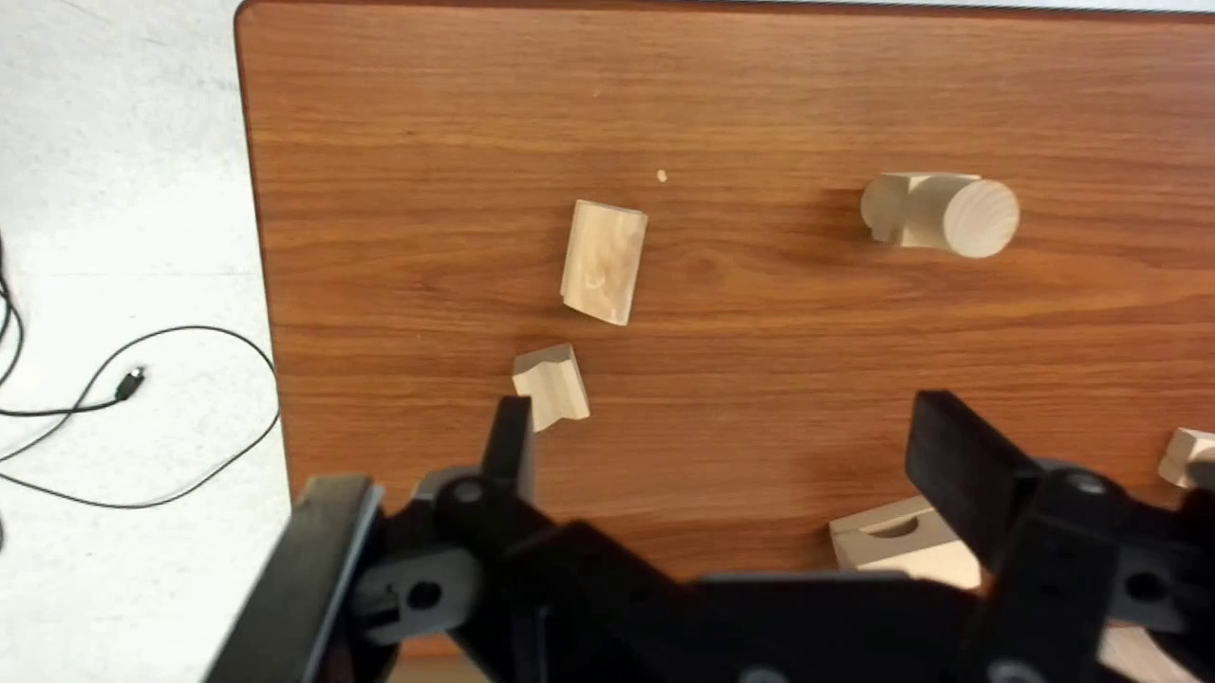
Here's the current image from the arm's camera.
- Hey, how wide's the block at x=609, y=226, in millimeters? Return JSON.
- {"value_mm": 33}
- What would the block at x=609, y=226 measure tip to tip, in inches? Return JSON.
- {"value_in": 1.9}
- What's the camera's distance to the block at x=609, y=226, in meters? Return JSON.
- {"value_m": 0.300}
